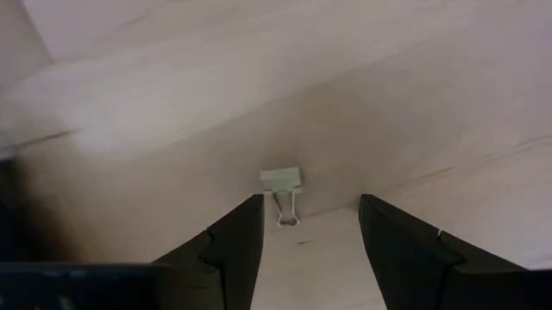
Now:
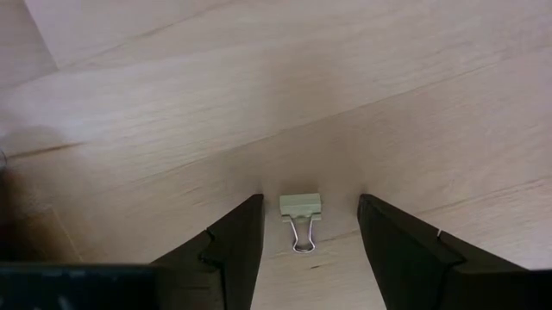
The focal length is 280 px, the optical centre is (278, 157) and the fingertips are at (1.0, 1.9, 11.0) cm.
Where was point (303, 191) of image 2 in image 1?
[284, 165]
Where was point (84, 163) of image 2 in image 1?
[82, 148]
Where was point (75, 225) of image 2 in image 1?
[76, 206]
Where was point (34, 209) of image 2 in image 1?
[39, 193]
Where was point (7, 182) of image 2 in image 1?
[16, 170]
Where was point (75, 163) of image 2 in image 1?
[74, 148]
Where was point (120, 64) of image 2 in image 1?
[108, 53]
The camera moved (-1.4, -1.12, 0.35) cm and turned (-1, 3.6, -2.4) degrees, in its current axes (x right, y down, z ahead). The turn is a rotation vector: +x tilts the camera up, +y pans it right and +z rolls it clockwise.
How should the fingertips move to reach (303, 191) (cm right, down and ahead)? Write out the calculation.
In image 1: (284, 165)
Lens distortion: small
Without the rotation = (284, 165) rotated by (1, -3.6, 2.4) degrees = (266, 160)
Disparity in x = 266 - 303 = -37 px
Pixels from centre = 266 - 278 = -12 px
Depth = (focal length * move right - pixels from centre * move ahead) / disparity = (280 * (-1.4) - (-12) * 0.35) / (-37) = (-392 - (-4.2)) / (-37) = -387.8 / (-37) = 10.5 cm
Right of the camera = (x - centre x) * depth / focal length = (303 - 278) * 10.5 / 280 = 0.9 cm
Down from the camera = (y - centre y) * depth / focal length = (191 - 157) * 10.5 / 280 = 1.3 cm
Offset = (right, down, depth) - fingertips = (0.9, 1.3, 10.5) - (1.0, 1.9, 11.0) = (-0.1, -0.6, -0.5) cm
Would the fingertips close on that exact spot? yes
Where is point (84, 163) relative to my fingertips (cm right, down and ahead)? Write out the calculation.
In image 1: (82, 148)
Lens distortion: small
Without the rotation = (82, 148) rotated by (1, -3.6, 2.4) degrees = (55, 134)
Disparity in x = 55 - 84 = -29 px
Pixels from centre = 55 - 278 = -223 px
Depth = (focal length * move right - pixels from centre * move ahead) / disparity = (280 * (-1.4) - (-223) * 0.35) / (-29) = (-392 - (-78.05)) / (-29) = -313.95 / (-29) = 10.8 cm
Right of the camera = (x - centre x) * depth / focal length = (84 - 278) * 10.8 / 280 = -7.5 cm
Down from the camera = (y - centre y) * depth / focal length = (163 - 157) * 10.8 / 280 = 0.2 cm
Offset = (right, down, depth) - fingertips = (-7.5, 0.2, 10.8) - (1.0, 1.9, 11.0) = (-8.5, -1.7, -0.2) cm
Would the fingertips close on that exact spot? no
